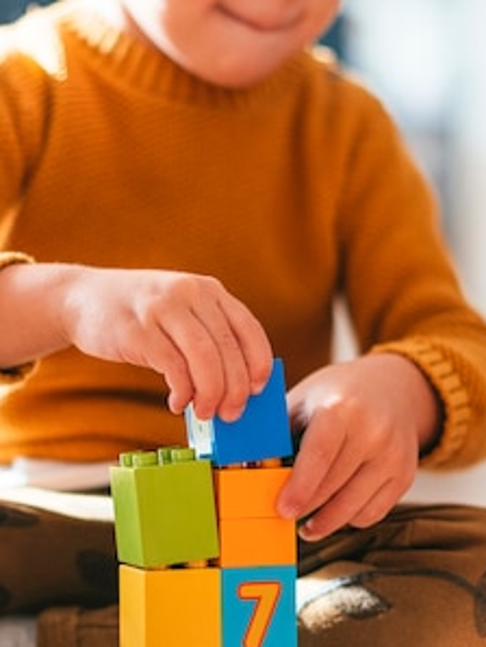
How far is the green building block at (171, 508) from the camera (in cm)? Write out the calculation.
Endpoints: (165, 447), (165, 568)
True size ≈ 4.9 cm
Size in the image = 568 - 447 = 121 px
Focal length ≈ 1690 px
Depth = focal length * true size / size in the image = 1690 * 4.9 / 121 = 68.4 cm
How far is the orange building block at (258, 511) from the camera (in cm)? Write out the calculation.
Endpoints: (255, 467), (255, 566)
True size ≈ 4.1 cm
Size in the image = 566 - 467 = 99 px
Depth = focal length * true size / size in the image = 1690 * 4.1 / 99 = 70.0 cm
